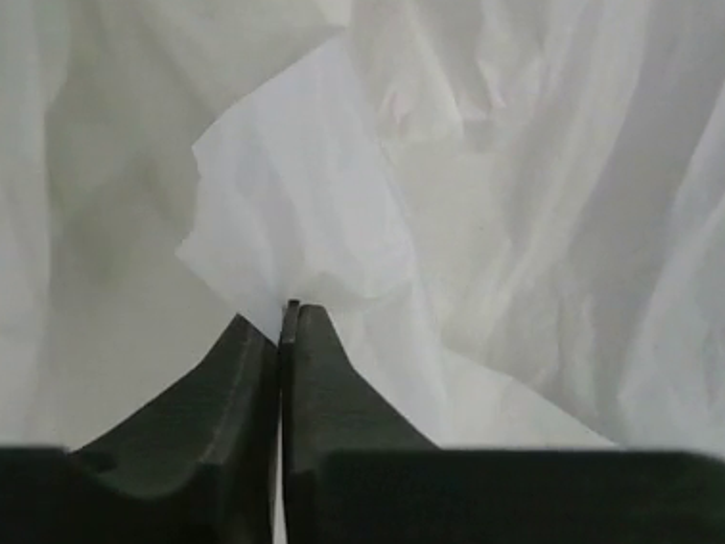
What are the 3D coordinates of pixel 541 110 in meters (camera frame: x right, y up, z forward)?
(0.070, 0.063, 0.294)

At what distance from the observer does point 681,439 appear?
360mm

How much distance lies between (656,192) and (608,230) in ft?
0.11

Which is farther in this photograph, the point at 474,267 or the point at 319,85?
the point at 474,267

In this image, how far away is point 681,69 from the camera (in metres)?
0.34

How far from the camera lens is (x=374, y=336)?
183 mm

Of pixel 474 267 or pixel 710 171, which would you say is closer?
pixel 474 267

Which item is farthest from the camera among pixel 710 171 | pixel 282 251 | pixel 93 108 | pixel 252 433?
pixel 710 171

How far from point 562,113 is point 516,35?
0.133 feet

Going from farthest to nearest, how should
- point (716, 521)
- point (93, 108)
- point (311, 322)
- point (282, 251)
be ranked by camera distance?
point (93, 108) → point (282, 251) → point (311, 322) → point (716, 521)

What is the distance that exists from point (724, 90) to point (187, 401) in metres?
0.34

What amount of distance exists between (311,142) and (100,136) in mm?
64

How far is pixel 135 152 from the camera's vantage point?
194 mm

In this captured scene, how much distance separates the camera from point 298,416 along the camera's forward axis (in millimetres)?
89

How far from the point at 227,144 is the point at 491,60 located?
0.498 ft

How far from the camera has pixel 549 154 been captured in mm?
301

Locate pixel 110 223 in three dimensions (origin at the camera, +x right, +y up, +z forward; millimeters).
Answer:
(-68, 13, 198)

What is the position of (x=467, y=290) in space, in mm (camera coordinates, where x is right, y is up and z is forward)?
(40, -7, 291)

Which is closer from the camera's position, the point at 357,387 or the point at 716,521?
the point at 716,521

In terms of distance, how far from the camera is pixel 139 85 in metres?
0.19

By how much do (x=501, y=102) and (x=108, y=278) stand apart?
0.16 m

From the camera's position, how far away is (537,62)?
28.6 centimetres

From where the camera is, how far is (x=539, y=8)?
0.28 meters
